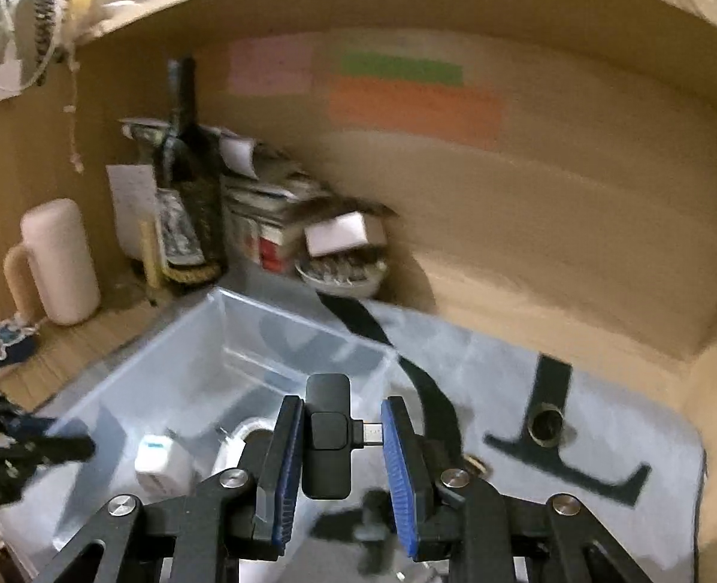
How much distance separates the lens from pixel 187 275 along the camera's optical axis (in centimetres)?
37.8

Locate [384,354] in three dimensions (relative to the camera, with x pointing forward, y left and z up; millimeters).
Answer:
(255, -18, -44)

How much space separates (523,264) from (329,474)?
364 millimetres

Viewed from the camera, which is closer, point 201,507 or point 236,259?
point 201,507

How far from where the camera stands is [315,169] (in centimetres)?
47.0

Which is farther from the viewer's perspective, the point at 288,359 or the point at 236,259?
the point at 236,259

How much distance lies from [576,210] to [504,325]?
0.17m

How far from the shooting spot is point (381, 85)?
14.98 inches

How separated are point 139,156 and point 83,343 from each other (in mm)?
278

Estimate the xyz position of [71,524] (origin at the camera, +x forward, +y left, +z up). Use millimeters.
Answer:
(165, 207, -165)

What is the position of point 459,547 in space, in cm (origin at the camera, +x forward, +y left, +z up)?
(5.8, -2.1, -5.0)

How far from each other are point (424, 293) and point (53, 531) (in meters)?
0.47

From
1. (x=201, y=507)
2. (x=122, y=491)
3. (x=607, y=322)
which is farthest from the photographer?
(x=607, y=322)

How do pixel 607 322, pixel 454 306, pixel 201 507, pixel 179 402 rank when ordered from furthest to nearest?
pixel 454 306 → pixel 607 322 → pixel 179 402 → pixel 201 507

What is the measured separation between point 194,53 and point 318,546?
2.139ft

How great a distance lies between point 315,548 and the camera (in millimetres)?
194

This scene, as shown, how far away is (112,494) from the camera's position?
19.7 cm

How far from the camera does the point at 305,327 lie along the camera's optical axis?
0.906 ft

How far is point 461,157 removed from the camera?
1.244 feet

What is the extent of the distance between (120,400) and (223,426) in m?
0.09

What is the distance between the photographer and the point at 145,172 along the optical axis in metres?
0.40

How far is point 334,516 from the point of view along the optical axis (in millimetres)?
215
